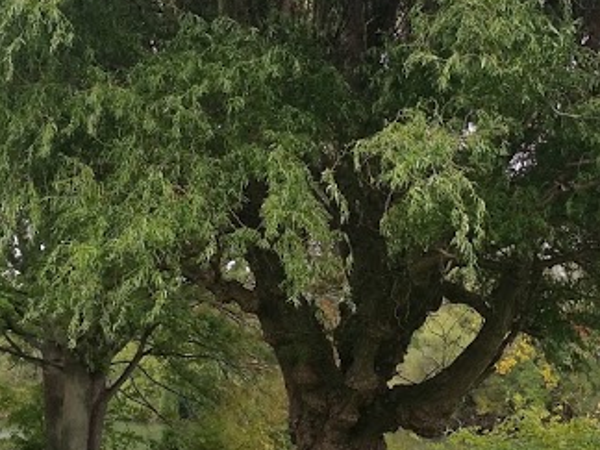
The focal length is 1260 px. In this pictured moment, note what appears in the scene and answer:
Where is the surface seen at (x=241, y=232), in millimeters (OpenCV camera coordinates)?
(-406, 47, 8696)

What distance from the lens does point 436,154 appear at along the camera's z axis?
796cm

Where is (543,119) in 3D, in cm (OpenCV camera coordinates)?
(172, -75, 894)

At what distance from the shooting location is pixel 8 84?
921 cm

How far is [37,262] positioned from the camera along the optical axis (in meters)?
10.7

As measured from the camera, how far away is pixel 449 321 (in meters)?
30.0

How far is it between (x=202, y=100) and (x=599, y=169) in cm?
294

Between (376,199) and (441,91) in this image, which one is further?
(376,199)

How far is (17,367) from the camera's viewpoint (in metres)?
30.8

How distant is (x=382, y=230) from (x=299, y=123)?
1.02 metres

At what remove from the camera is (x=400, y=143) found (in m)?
8.16

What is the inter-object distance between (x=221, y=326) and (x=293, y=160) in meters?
15.4

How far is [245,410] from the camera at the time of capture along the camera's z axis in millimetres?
24458

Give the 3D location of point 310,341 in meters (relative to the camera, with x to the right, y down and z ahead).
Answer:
(0.09, 1.12, 12.33)

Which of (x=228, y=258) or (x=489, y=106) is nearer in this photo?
(x=489, y=106)

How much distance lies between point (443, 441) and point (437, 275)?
40.3ft

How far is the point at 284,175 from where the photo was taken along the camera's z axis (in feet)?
28.4

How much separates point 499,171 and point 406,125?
40.2 inches

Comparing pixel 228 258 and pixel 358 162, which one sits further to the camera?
pixel 228 258

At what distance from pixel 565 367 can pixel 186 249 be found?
7.32 meters

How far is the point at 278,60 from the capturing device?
30.9ft
